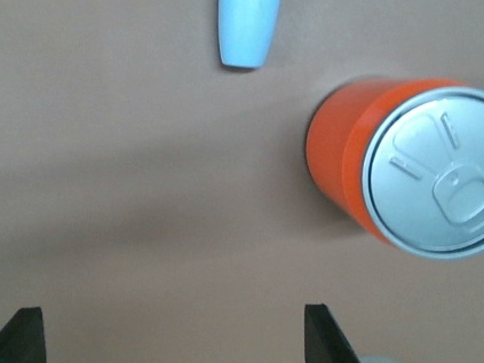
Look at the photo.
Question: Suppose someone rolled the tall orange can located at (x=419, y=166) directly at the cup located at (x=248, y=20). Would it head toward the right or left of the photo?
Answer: left

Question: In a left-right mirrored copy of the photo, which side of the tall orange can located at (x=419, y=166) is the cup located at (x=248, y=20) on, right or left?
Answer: right

